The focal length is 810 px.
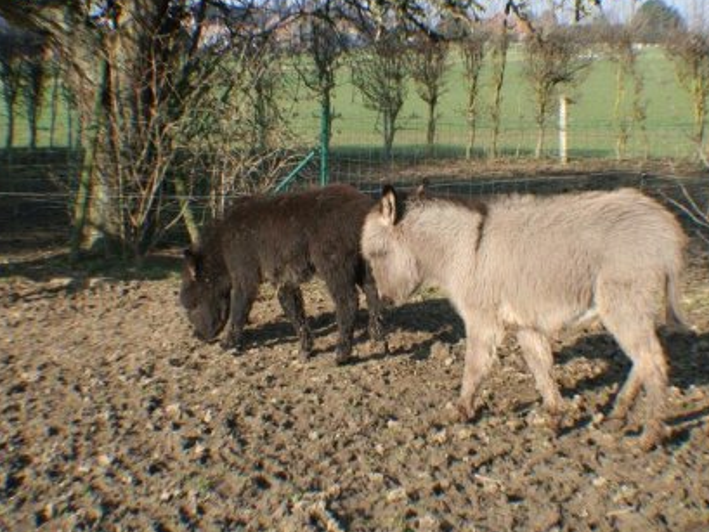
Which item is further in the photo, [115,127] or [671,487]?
[115,127]

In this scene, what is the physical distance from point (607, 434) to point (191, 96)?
6051mm

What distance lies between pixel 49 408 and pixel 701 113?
65.8ft

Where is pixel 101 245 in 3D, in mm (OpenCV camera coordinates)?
(-3033, -254, 9951)

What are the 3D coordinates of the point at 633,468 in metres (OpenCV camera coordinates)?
(1.62, 1.18, 4.68)

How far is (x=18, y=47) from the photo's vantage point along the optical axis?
2068 centimetres

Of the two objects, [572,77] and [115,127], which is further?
[572,77]

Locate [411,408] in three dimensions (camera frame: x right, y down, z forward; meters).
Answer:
(0.40, 0.98, 5.65)

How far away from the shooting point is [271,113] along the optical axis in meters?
9.47

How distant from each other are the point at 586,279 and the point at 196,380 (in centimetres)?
296

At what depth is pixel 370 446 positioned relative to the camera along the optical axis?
5011 mm

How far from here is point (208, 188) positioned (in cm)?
971

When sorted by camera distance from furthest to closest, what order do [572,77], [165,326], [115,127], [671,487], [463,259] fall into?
[572,77]
[115,127]
[165,326]
[463,259]
[671,487]

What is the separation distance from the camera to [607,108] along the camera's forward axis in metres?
31.0

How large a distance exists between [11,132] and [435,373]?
1626cm

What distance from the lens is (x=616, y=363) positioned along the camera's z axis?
659 cm

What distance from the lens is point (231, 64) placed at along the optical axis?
9.58 m

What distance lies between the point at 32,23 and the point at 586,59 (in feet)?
56.2

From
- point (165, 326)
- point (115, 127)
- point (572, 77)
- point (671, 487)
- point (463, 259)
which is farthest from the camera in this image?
point (572, 77)

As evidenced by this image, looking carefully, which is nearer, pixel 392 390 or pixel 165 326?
pixel 392 390

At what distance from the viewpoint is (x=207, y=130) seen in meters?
9.34

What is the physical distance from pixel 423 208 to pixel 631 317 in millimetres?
1580

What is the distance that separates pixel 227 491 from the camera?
173 inches
